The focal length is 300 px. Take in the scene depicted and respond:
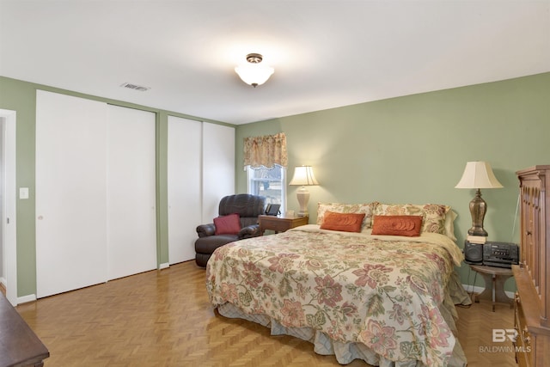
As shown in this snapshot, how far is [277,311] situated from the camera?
2.44 metres

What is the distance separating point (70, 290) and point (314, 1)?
159 inches

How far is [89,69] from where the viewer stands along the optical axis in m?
2.97

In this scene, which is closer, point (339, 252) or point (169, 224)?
point (339, 252)

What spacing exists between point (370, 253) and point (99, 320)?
261 centimetres

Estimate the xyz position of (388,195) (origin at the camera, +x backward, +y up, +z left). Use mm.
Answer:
(-4066, -163, -1534)

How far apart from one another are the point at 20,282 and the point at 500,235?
17.4 ft

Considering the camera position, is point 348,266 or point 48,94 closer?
point 348,266

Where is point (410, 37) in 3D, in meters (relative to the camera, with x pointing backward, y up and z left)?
(-2.36, 1.15, -1.06)

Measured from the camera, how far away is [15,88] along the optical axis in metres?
3.22

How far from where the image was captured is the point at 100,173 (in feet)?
12.8

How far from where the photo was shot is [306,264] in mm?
2383

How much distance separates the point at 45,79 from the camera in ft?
10.6

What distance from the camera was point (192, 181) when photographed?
200 inches

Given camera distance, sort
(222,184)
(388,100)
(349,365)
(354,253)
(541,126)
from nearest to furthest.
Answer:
(349,365) < (354,253) < (541,126) < (388,100) < (222,184)

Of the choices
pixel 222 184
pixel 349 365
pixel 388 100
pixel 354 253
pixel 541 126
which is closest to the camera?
pixel 349 365

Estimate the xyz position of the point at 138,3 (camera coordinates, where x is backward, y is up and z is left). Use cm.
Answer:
(-189, 114, 86)

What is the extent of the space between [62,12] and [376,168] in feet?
12.1

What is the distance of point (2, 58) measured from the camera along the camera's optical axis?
2.70 m

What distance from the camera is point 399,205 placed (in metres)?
3.74

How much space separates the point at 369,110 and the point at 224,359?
351 cm

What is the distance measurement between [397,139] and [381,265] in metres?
2.31

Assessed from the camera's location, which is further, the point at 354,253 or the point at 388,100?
the point at 388,100
